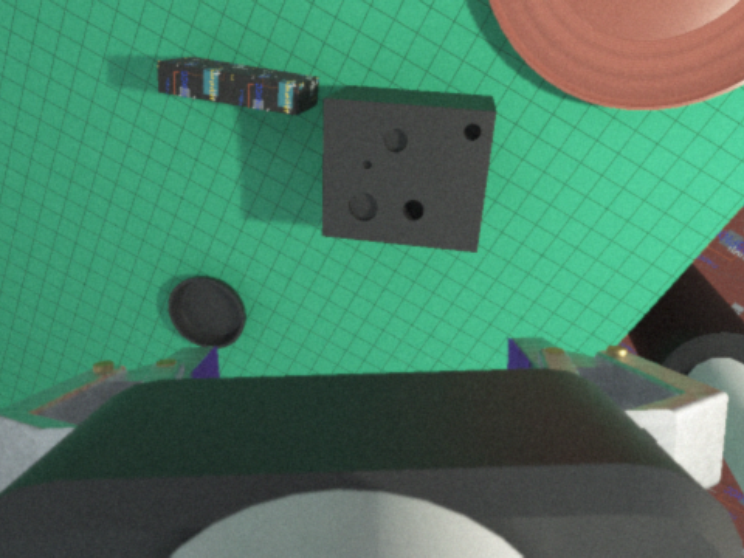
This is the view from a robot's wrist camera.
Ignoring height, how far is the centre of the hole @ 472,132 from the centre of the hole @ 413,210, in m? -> 0.062
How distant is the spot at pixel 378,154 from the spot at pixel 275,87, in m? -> 0.085
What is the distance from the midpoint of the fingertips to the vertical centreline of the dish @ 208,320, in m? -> 0.247
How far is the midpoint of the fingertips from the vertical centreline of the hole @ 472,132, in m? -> 0.039
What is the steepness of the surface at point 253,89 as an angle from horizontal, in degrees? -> 0
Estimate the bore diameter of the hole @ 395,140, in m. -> 0.015
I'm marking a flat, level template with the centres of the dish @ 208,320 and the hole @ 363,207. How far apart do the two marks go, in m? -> 0.201
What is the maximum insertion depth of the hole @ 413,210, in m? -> 0.023
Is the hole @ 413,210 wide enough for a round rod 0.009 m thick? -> Yes.
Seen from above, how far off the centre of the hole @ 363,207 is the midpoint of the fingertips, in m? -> 0.047
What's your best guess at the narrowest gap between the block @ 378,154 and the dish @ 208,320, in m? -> 0.128
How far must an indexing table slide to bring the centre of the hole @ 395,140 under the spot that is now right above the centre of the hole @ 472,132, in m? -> 0.048
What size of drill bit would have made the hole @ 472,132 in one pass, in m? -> 0.011
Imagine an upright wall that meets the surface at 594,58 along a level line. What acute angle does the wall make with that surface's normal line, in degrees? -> 17
